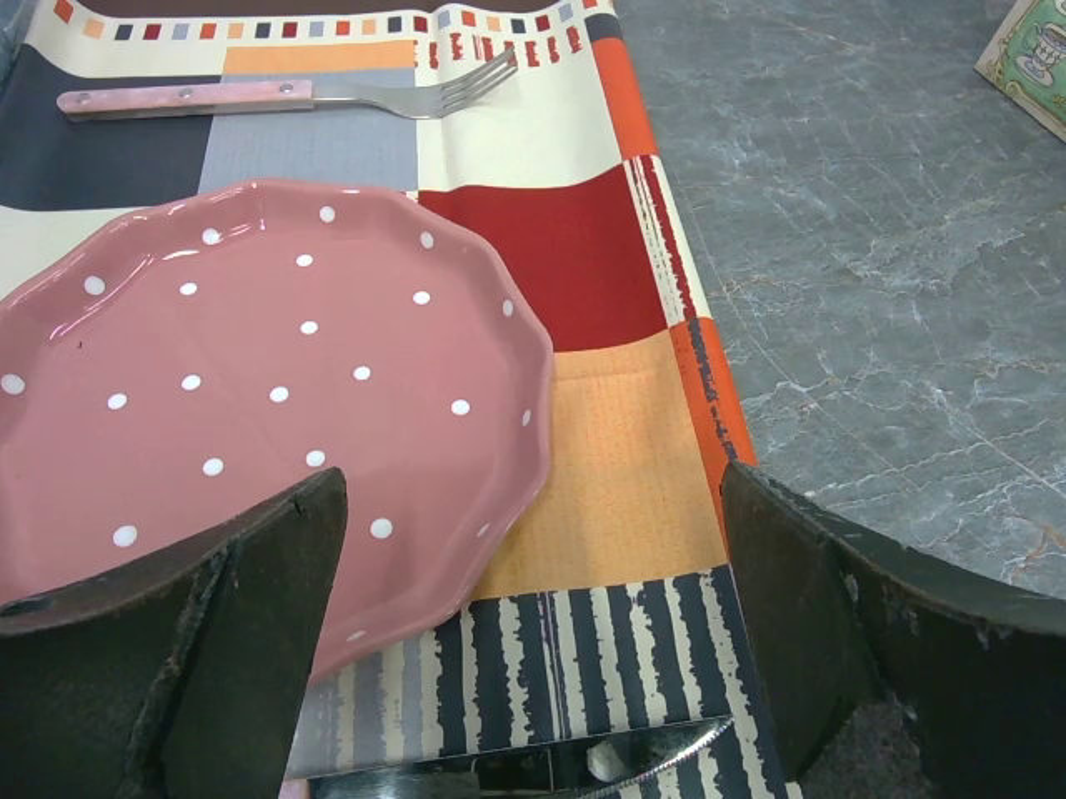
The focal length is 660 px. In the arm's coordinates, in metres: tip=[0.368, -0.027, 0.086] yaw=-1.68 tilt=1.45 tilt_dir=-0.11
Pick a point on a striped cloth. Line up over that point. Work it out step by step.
Striped cloth: pixel (550, 167)
Going straight down, the gripper lands at: (528, 579)
Gap right in the picture: about 0.008 m
Gap up in the picture: about 0.193 m
Picture right, in the arm's axes = (cos(yaw), sin(yaw)) = (cos(-1.68), sin(-1.68)) = (-0.109, -0.994)
Picture up, in the arm's axes = (-sin(yaw), cos(yaw)) = (0.994, -0.109)
Move = gap right * picture right + gap up * picture up = 0.008 * (-0.109, -0.994) + 0.193 * (0.994, -0.109) = (0.191, -0.029) m
New position = tip + move = (0.368, -0.027) + (0.191, -0.029) = (0.559, -0.056) m
Length of the move = sqrt(0.191^2 + (-0.029)^2) = 0.193 m
Lined up already (within 0.02 m)? 0.193 >= 0.02, so no
